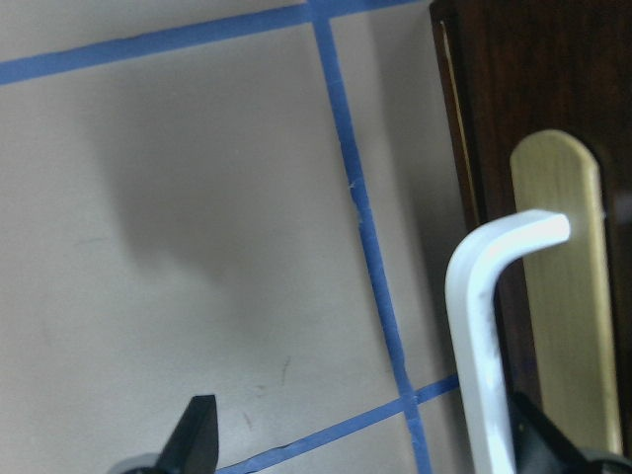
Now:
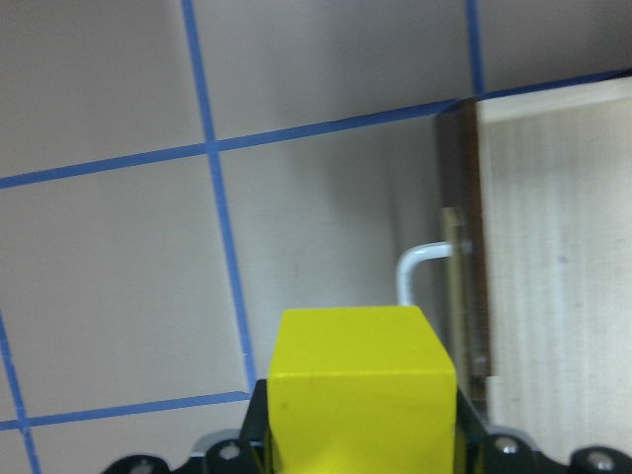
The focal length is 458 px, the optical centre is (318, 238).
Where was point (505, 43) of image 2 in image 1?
out of view
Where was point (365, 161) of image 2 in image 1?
[145, 122]
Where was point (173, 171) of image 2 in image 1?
out of view
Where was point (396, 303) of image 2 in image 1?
[236, 354]
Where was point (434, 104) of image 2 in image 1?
[252, 15]
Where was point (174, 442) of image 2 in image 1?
out of view
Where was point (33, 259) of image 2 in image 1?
out of view
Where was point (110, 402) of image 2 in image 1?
out of view
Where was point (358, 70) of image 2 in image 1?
out of view
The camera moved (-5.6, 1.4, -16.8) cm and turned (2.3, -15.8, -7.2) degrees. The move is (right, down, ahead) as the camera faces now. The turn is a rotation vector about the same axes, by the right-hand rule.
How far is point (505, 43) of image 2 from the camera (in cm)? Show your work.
In image 1: out of view, so can't triangulate
Estimated depth ≈ 39.8 cm
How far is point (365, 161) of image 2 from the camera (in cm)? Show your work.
In image 1: (145, 122)
Lens distortion: small
With the camera's turn undone = (145, 122) rotated by (-2.3, 15.8, 7.2) degrees = (293, 136)
Parallax in x = 293 − 365 = -72 px
Pixels from centre = 293 − 318 = -25 px
Depth = (focal length × move right − pixels from centre × move ahead) ÷ parallax = (458 × (-5.6) − (-25) × (-16.8)) ÷ (-72) = (-2564.8 − 420) ÷ (-72) = -2984.8 ÷ (-72) = 41.5 cm
